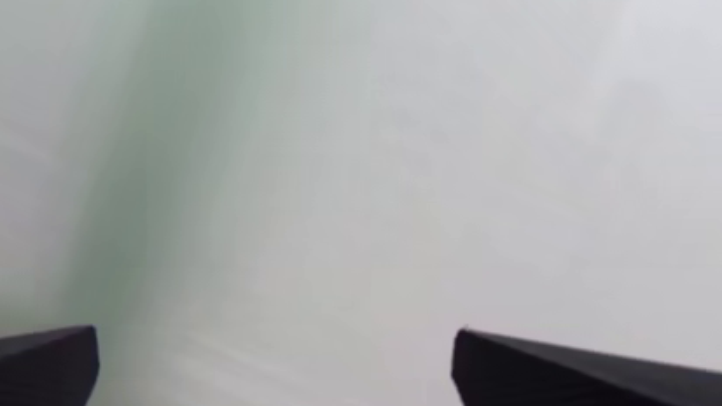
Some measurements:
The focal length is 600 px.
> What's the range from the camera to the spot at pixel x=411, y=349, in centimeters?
51.0cm
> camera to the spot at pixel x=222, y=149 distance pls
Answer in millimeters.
456mm
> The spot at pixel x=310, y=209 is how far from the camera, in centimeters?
47.1cm
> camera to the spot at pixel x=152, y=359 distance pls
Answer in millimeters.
512mm
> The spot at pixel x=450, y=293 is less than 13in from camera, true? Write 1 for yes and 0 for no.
0
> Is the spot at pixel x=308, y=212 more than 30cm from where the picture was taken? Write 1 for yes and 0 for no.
1
